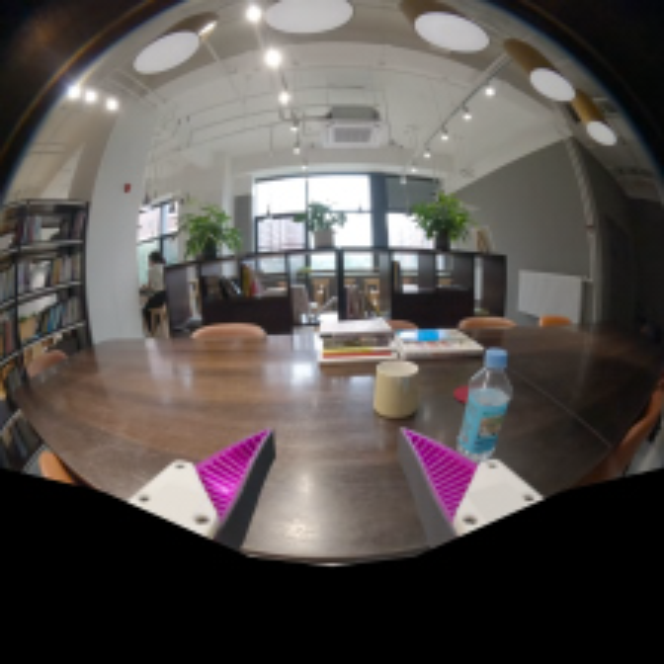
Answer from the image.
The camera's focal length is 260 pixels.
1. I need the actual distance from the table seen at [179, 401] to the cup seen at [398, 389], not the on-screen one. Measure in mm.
about 504 mm
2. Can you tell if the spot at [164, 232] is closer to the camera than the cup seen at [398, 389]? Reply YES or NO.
NO
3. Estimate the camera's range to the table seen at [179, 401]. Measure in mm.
about 535 mm
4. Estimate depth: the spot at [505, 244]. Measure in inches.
about 153.5 in
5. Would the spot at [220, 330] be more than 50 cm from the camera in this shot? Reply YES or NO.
YES
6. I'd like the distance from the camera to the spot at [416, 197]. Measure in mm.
about 6100 mm
